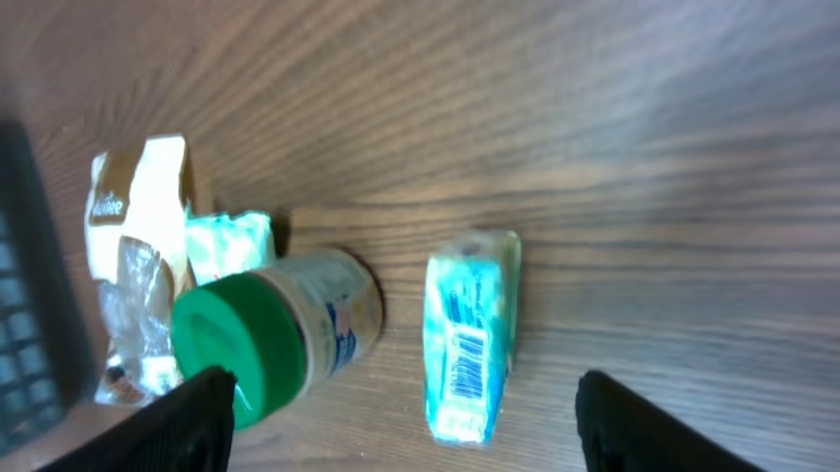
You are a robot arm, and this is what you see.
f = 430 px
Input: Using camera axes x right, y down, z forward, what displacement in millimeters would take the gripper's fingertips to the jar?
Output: (-57, 2, 83)
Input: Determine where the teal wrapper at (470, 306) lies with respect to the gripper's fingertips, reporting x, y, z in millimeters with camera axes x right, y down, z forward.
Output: (19, -9, 56)
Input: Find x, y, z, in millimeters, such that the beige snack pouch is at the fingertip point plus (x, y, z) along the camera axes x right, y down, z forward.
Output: (-199, -68, 211)
